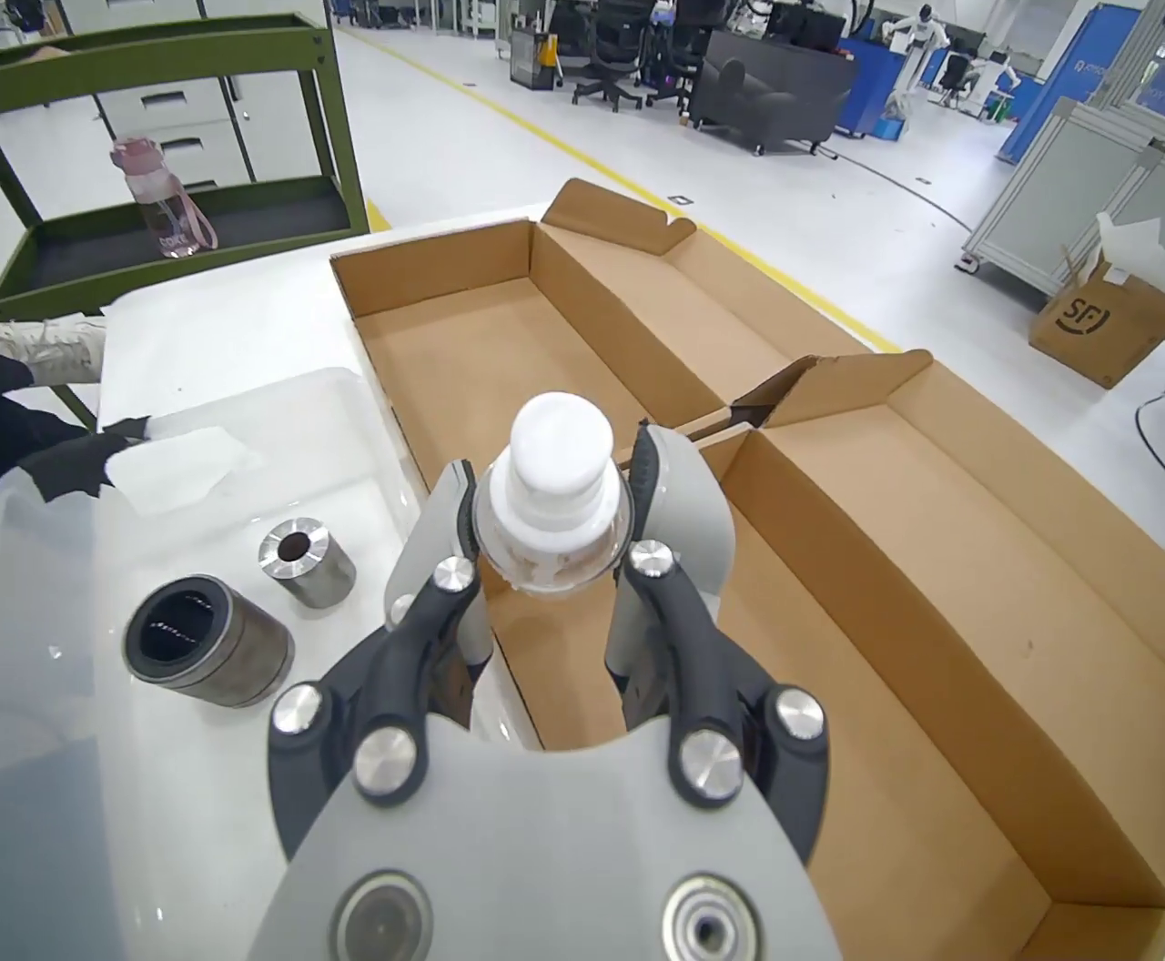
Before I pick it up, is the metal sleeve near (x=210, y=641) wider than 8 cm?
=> no
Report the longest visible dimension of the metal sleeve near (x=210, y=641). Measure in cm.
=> I'd put the metal sleeve near (x=210, y=641) at 8.1 cm.
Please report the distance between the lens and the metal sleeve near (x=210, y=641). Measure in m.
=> 0.190 m, roughly.
